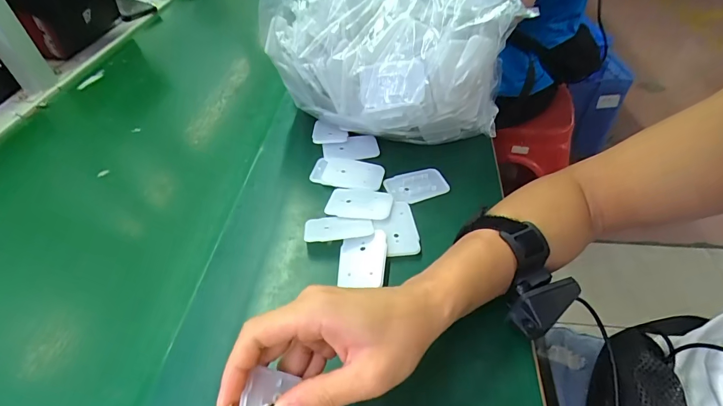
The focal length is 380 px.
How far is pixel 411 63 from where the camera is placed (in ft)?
1.27

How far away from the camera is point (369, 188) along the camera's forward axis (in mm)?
430

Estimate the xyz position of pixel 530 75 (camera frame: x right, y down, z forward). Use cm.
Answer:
(36.2, -27.3, 81.7)

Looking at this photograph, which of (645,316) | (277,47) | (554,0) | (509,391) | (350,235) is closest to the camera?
(509,391)

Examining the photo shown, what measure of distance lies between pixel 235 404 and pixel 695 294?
1515 mm

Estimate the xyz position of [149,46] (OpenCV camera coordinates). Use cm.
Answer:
(-46.2, -34.1, 83.1)

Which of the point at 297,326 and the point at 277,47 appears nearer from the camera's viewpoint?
the point at 297,326

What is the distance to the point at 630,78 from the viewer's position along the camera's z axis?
138.9 cm

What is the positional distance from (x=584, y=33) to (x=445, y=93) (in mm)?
691

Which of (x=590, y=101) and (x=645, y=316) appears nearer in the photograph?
(x=645, y=316)

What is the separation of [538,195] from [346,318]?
22.6 cm

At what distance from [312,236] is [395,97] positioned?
0.17 m

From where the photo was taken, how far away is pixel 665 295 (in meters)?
1.21

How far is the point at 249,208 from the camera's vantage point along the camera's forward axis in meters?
0.43

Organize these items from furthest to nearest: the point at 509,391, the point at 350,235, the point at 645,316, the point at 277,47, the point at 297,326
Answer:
the point at 645,316 → the point at 277,47 → the point at 350,235 → the point at 509,391 → the point at 297,326

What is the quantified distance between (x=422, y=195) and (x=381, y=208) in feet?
0.18

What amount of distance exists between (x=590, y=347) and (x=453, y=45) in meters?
0.39

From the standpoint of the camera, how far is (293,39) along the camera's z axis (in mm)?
404

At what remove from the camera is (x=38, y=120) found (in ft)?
2.07

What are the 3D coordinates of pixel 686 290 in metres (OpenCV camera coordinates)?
(1.031, 0.279, 1.211)

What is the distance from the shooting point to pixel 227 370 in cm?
21.3

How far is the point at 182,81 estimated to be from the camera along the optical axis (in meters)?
0.85

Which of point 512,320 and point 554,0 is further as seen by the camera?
point 554,0
